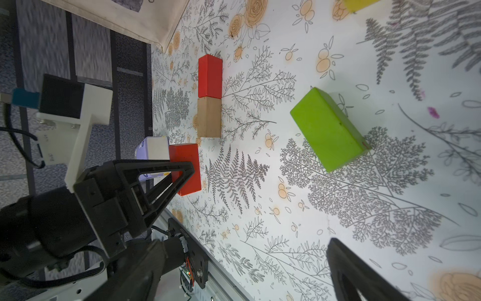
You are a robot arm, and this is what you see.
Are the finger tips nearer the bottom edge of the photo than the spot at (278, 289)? No.
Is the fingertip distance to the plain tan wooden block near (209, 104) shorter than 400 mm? yes
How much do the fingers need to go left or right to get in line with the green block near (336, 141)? About 71 mm to the right.
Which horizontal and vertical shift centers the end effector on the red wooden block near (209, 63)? Roughly 54 mm to the left and 86 mm up.
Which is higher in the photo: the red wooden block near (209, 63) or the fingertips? The red wooden block near (209, 63) is higher in the photo.
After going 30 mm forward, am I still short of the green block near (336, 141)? yes
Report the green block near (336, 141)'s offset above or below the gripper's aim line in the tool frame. You need 36 mm up.
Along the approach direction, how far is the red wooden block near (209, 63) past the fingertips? Roughly 226 mm ahead of the tips.
